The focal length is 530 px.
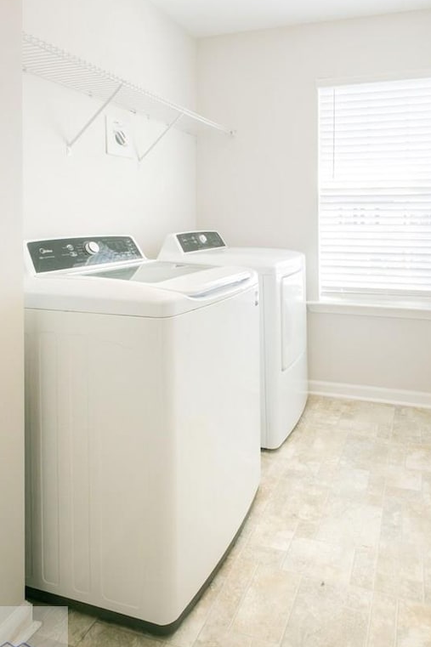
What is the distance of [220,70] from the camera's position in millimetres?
3481

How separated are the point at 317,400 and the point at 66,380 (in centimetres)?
222

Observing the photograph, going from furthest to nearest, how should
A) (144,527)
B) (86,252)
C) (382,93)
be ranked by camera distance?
(382,93) → (86,252) → (144,527)

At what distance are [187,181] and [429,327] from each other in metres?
1.80

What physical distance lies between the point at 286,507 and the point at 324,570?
0.40 m

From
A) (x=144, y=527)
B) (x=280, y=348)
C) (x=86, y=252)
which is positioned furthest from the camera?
(x=280, y=348)

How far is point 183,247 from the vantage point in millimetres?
2883

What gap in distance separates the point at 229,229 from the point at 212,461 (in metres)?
2.23

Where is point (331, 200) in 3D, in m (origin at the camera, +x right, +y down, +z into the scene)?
(0.74, -0.79, 3.40)

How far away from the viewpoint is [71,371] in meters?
1.50

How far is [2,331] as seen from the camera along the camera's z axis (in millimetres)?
1381

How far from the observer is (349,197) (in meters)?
3.35

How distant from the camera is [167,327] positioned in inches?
54.0

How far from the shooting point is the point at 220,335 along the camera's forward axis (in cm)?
167

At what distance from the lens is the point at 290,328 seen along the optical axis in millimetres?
2784

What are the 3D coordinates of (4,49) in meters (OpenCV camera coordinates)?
(-0.52, -0.68, 1.32)

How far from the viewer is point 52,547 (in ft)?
5.19

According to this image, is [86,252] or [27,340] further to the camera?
[86,252]

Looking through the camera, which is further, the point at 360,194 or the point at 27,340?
the point at 360,194

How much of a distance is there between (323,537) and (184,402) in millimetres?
872

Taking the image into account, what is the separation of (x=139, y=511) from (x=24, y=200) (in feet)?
4.31

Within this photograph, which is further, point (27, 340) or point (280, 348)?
point (280, 348)

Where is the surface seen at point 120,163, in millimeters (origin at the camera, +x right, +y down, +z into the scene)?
(-484, -814, 2707)
